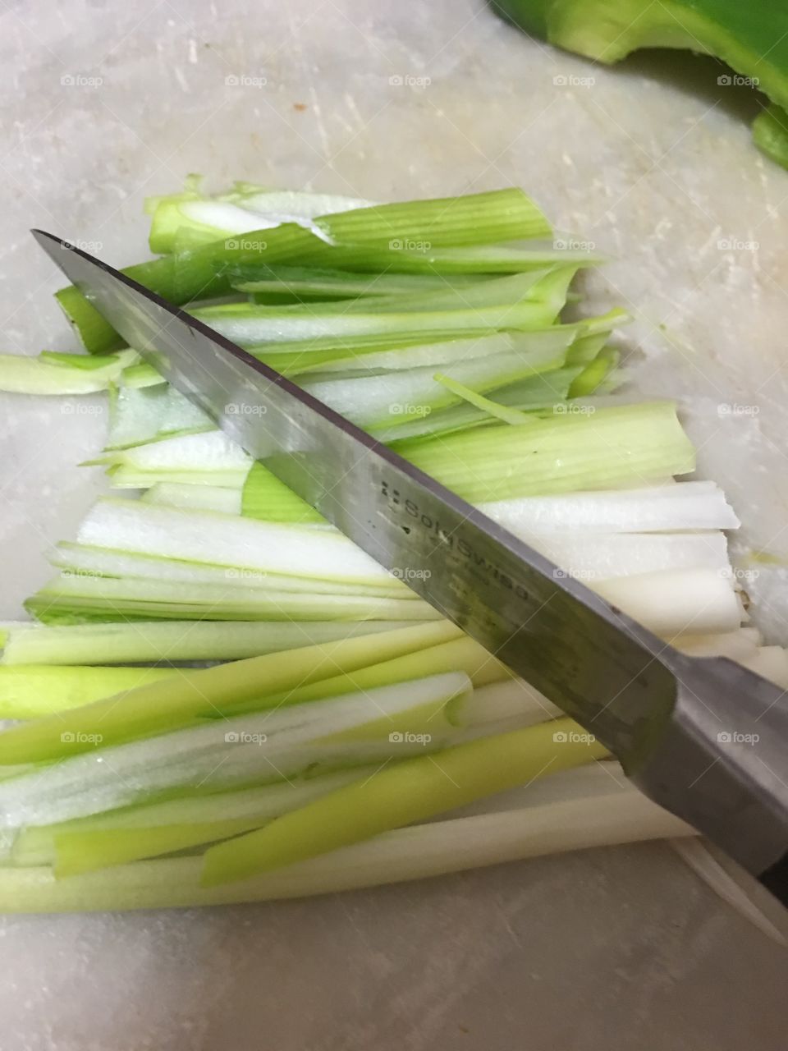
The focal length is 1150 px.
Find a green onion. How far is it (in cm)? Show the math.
Location: (402, 798)
Opposite edges: (203, 867), (585, 735)
Size in pixels = √((585 - 203)² + (867 - 735)²) = 404 px
Actual size ≈ 5.7 cm
Distance = focal length · actual size / size in pixels = 1150 · 5.7 / 404 = 16.2 cm
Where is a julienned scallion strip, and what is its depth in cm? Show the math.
Location: (297, 244)
Opposite edges: (62, 307), (529, 202)
Size in pixels = √((529 - 62)² + (307 - 202)²) = 479 px
Actual size ≈ 8.0 cm
Distance = focal length · actual size / size in pixels = 1150 · 8.0 / 479 = 19.2 cm
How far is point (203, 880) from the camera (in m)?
0.161
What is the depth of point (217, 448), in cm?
18.9
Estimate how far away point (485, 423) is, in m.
0.185
